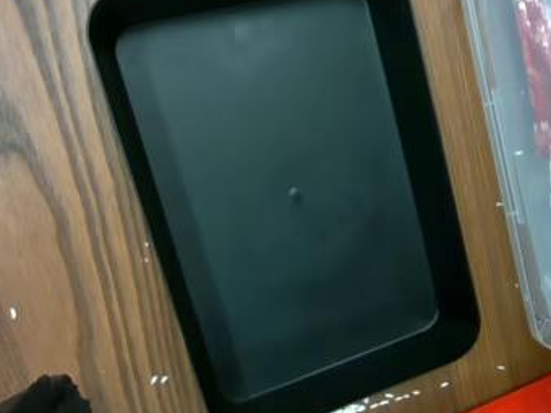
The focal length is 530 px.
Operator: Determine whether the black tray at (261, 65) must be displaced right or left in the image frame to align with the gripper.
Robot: Right
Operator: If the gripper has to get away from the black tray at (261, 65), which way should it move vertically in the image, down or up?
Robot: Down
